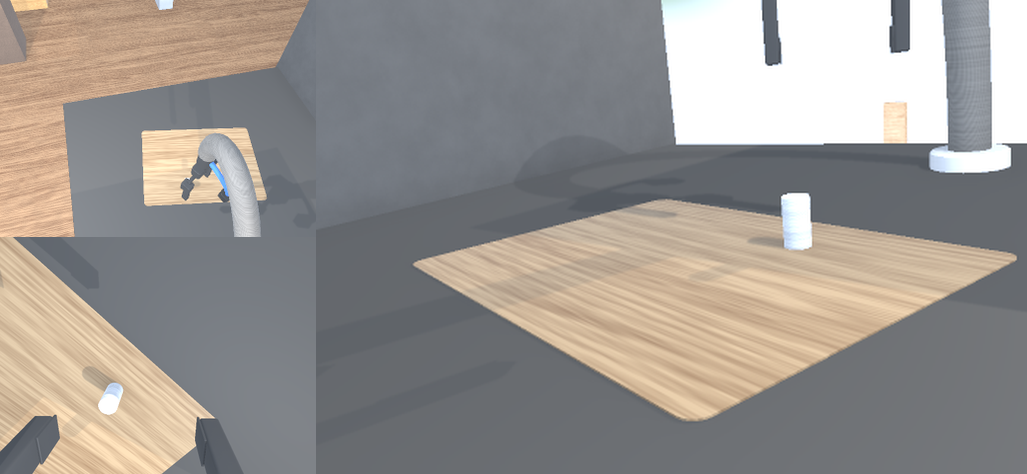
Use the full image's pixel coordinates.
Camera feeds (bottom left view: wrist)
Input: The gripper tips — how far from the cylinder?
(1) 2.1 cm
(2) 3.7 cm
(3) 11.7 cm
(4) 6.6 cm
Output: 3
